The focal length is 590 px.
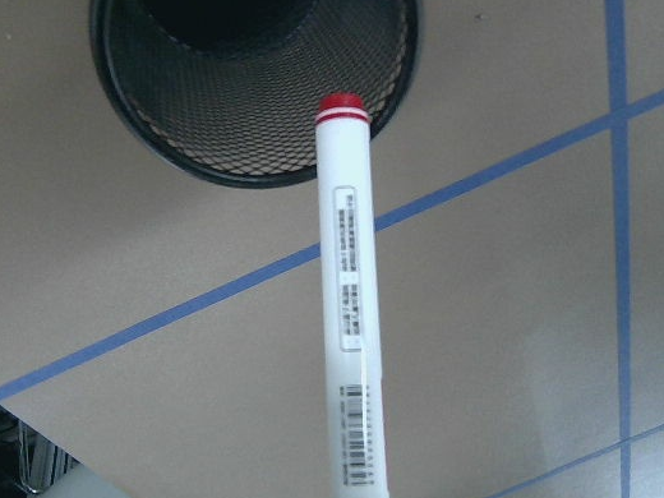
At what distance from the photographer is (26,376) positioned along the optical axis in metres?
0.367

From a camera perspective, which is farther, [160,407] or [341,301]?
[160,407]

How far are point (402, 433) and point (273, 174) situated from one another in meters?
0.361

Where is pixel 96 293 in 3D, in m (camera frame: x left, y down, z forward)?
(0.135, 0.025, 0.337)

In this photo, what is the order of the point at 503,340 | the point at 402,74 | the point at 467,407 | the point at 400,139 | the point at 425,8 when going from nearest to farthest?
the point at 402,74 → the point at 425,8 → the point at 400,139 → the point at 503,340 → the point at 467,407

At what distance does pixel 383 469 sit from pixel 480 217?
24.1 cm

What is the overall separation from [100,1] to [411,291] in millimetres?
286

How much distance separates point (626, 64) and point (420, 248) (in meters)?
0.151

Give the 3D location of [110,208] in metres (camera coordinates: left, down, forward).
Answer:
(0.114, -0.021, 0.303)

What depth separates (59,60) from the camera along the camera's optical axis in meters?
0.250

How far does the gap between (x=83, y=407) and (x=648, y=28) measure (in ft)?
1.333

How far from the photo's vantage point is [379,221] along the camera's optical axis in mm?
349

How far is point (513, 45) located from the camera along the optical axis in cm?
29.1

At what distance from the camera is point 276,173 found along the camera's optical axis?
205 mm

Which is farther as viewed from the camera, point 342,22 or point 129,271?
point 129,271

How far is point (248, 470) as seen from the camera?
49.2cm

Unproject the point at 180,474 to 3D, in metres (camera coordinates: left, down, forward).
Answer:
(0.121, 0.179, 0.474)

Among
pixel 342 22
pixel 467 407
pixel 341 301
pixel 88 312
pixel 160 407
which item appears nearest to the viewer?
pixel 341 301

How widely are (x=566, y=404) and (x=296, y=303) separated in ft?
0.971

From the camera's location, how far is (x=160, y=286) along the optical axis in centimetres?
34.4

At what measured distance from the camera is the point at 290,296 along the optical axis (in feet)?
1.219

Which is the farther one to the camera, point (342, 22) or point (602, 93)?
point (602, 93)

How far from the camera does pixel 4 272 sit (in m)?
0.314
